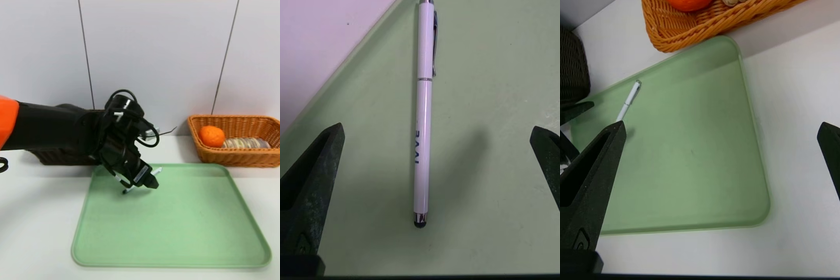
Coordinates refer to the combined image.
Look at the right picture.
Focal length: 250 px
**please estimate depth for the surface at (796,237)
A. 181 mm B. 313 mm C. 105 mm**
B

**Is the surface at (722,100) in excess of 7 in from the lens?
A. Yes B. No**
A

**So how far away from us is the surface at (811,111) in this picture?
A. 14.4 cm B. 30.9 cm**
B

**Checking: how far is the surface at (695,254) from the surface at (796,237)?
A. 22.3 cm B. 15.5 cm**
B

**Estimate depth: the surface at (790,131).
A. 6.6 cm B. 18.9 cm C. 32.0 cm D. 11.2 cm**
C

